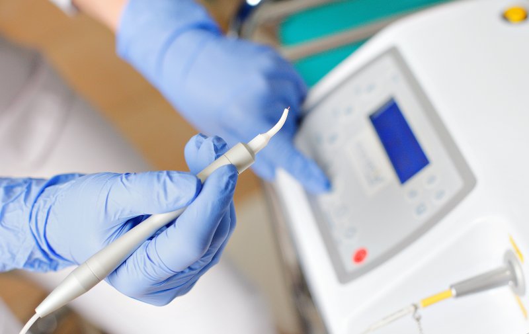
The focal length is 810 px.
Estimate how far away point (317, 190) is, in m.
0.748
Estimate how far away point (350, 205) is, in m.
0.715
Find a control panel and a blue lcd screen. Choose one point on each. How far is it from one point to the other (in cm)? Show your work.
Control panel: pixel (381, 165), depth: about 70.5 cm
Blue lcd screen: pixel (399, 141), depth: about 69.9 cm
Difference in the image plane: about 2.6 cm
Depth difference = 70.5 - 69.9 = 0.6 cm
Distance = sqrt(difference in the image plane^2 + depth difference^2) = sqrt(2.6^2 + 0.6^2) = 2.7 cm
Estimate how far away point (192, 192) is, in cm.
52.4
